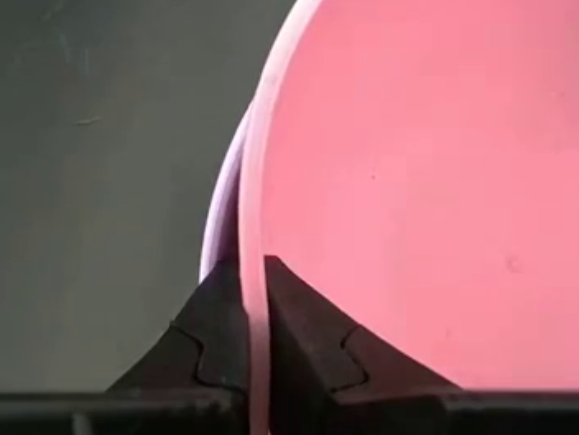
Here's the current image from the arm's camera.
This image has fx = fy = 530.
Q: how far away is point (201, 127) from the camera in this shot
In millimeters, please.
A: About 211 millimeters.
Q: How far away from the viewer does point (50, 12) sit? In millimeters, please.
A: About 205 millimeters.
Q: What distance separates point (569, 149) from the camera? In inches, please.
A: About 5.7 inches.
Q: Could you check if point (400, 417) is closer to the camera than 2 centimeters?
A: No.
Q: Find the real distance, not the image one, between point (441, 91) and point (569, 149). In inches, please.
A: About 1.5 inches.
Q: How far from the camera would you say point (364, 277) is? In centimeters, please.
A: About 13.3 centimeters.
